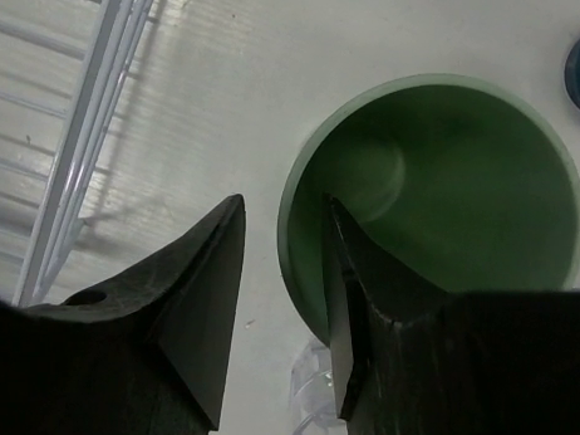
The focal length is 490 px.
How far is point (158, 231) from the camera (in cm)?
25.7
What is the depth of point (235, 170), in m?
0.257
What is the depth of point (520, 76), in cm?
26.4
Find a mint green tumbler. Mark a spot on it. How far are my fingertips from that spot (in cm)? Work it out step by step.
Where the fingertips would meet: pixel (281, 209), depth: about 14.9 cm
Mint green tumbler: pixel (452, 190), depth: about 19.7 cm
Forward = object depth - fingertip depth = 19.7 - 14.9 = 4.8 cm
Right of the fingertips: about 6.7 cm
Down from the fingertips: about -0.1 cm
Distance = sqrt(forward^2 + right^2 + down^2) = sqrt(4.8^2 + 6.7^2 + (-0.1)^2) = 8.2 cm
